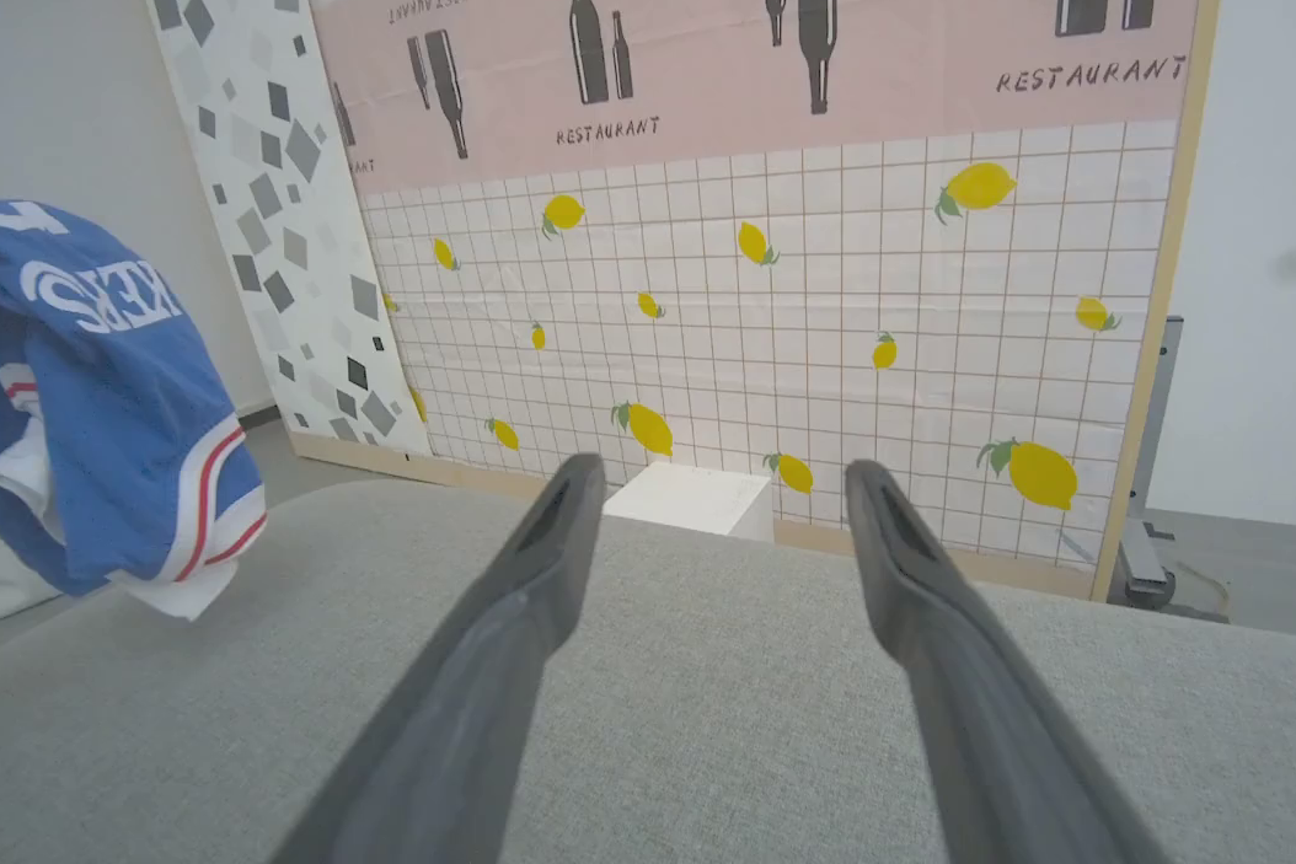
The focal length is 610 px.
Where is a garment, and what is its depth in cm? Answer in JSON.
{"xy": [100, 398], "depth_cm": 29.7}
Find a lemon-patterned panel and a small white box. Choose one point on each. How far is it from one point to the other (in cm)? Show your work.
Lemon-patterned panel: pixel (777, 323), depth ≈ 85.4 cm
Small white box: pixel (690, 494), depth ≈ 92.8 cm
Difference across the image ≈ 27.8 cm
Depth difference = 92.8 - 85.4 = 7.4 cm
Total distance = √(difference across the image² + depth difference²) = √(27.8² + 7.4²) = 28.8 cm
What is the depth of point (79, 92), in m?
1.371
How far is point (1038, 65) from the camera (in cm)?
62.6
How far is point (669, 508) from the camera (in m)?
0.897
